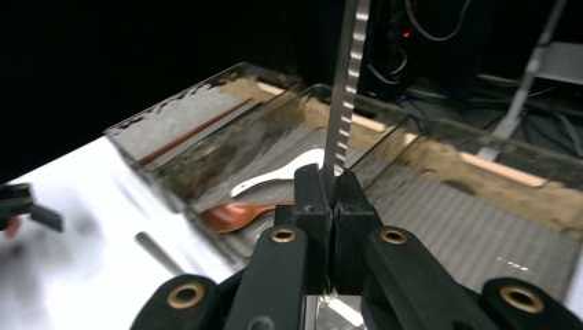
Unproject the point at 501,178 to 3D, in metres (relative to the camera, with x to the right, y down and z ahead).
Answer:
(0.230, 0.014, 0.326)

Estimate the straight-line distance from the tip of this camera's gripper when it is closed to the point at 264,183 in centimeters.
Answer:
29.4

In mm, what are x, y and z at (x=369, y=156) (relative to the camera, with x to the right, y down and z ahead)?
(82, -10, 317)

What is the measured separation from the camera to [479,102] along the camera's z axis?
156.1 cm

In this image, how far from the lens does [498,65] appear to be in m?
1.711

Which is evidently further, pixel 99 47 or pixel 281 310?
pixel 99 47

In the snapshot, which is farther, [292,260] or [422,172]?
[422,172]

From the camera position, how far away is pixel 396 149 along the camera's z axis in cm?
35.9

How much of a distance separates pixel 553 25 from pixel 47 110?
1.767m

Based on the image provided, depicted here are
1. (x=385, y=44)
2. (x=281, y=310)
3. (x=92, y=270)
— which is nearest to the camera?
(x=281, y=310)

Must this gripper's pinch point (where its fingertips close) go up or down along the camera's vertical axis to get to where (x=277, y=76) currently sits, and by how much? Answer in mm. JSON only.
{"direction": "up", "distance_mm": 154}

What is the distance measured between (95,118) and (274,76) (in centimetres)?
59.6

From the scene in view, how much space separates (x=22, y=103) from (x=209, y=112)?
1.617ft

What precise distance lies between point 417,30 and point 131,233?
1632mm

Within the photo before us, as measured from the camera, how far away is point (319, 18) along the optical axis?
1.363 metres

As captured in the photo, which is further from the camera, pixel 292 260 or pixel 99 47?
pixel 99 47

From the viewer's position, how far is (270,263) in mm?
60

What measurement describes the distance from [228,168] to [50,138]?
0.607 metres

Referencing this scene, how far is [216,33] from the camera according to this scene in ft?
3.681

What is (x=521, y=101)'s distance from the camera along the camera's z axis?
4.516 ft

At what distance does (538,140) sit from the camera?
1.343 m

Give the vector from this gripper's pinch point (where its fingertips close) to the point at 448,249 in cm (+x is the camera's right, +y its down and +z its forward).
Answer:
(15.0, 7.9, 18.7)

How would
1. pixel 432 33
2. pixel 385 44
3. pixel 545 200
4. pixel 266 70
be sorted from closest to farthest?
pixel 545 200
pixel 266 70
pixel 432 33
pixel 385 44

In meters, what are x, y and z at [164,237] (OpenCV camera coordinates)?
(-0.155, 0.088, 0.363)

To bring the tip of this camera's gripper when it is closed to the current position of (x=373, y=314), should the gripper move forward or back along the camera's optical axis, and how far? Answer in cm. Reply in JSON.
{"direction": "back", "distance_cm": 4.3}

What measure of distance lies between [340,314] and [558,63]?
1.613 metres

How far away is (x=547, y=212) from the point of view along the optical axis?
0.305 m
